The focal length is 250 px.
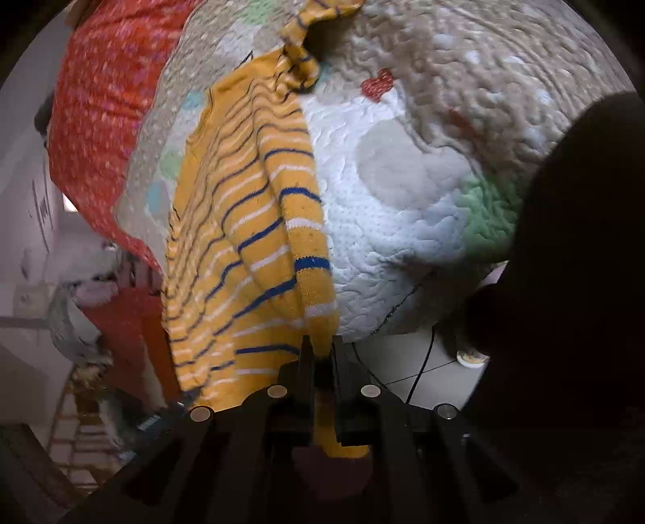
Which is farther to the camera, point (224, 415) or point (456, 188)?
point (456, 188)

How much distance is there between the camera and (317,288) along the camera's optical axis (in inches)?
5.22

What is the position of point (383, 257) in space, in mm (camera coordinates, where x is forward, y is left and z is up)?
(214, -58, 17)

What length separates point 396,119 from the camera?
19.8cm

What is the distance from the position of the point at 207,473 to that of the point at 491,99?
251 mm

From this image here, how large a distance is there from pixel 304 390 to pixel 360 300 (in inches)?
6.99

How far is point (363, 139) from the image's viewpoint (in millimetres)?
204

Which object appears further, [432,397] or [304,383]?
[432,397]

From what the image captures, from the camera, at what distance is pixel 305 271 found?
0.14 meters

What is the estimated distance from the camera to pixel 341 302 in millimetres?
246

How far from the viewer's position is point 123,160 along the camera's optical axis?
466 millimetres

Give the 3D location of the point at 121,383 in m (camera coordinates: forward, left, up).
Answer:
(1.483, 1.689, -0.923)

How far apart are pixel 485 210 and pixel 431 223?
0.182 feet

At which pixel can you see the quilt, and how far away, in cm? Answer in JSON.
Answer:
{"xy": [423, 169], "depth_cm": 18.3}

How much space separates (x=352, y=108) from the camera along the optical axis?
215mm

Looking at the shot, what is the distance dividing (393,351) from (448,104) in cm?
55.2

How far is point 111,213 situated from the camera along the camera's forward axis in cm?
56.4

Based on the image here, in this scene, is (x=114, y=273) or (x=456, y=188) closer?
(x=456, y=188)

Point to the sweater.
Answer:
(258,225)
